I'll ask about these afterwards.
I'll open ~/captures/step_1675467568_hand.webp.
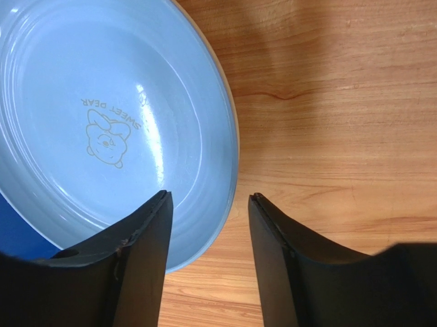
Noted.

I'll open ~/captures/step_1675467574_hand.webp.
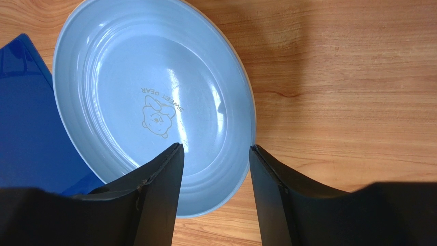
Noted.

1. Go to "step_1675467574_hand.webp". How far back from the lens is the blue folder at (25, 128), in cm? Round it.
30cm
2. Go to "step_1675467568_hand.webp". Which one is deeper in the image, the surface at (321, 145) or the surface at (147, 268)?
The surface at (321, 145)
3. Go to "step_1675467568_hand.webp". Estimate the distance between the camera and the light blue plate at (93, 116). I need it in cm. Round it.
19cm
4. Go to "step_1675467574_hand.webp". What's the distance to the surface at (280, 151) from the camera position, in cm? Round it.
20cm
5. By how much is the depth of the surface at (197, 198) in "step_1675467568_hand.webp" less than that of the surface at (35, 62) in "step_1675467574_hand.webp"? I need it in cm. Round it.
6cm
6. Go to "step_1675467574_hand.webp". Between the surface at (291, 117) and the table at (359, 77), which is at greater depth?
The surface at (291, 117)
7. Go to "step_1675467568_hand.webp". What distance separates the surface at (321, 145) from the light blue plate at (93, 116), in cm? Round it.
15cm
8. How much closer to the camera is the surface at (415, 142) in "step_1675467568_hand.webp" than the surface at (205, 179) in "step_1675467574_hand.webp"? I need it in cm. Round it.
4cm
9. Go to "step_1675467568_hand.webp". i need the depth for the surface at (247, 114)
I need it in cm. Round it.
18cm
